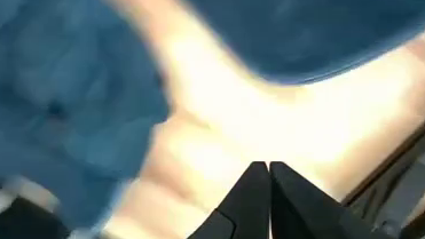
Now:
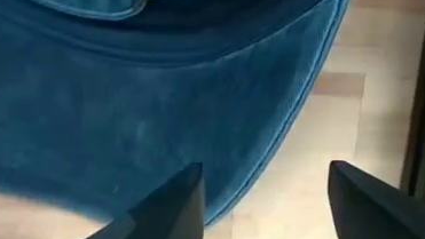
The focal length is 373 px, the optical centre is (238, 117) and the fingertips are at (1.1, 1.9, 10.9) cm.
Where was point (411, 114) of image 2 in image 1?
out of view
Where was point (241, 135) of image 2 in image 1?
[343, 44]
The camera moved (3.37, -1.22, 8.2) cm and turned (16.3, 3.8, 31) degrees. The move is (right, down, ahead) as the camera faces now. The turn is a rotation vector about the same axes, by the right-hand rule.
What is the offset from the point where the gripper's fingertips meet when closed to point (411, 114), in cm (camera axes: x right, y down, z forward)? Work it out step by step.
In image 1: out of view, so can't triangulate
Depth ≈ 17.5 cm
Right of the camera = (x - centre x) × depth / focal length = (411 - 238) × 17.5 / 373 = 8.1 cm
Down from the camera = (y - centre y) × depth / focal length = (114 - 117) × 17.5 / 373 = -0.1 cm
Offset = (right, down, depth) - fingertips = (8.1, -0.1, 17.5) - (1.1, 1.9, 10.9) = (7.0, -2.0, 6.6) cm
Would closing now pinch that exact spot? no
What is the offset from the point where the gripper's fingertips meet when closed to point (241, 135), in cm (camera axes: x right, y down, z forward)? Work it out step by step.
In image 1: (343, 44)
Lens distortion: small
Without the rotation = (343, 44) rotated by (-16.3, -3.8, -31) degrees = (292, 111)
Disparity in x = 292 - 241 = 51 px
Pixels from centre = 292 - 238 = 54 px
Depth = (focal length × move right - pixels from centre × move ahead) / disparity = (373 × 3.37 - 54 × 8.2) / 51 = (1257.01 - 442.8) / 51 = 814.21 / 51 = 16.0 cm
Right of the camera = (x - centre x) × depth / focal length = (241 - 238) × 16.0 / 373 = 0.1 cm
Down from the camera = (y - centre y) × depth / focal length = (135 - 117) × 16.0 / 373 = 0.8 cm
Offset = (right, down, depth) - fingertips = (0.1, 0.8, 16.0) - (1.1, 1.9, 10.9) = (-1.0, -1.1, 5.1) cm
Would closing now pinch that exact spot? no
